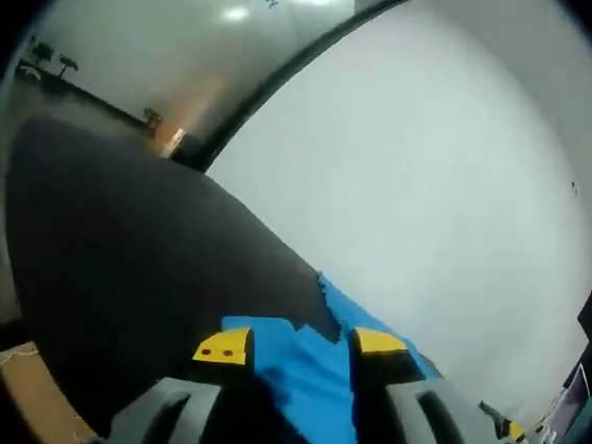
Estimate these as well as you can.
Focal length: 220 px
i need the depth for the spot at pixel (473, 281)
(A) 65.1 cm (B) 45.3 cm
A
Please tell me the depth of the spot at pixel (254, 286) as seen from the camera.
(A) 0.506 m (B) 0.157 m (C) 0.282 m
C
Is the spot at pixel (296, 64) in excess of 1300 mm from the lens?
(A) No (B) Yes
A
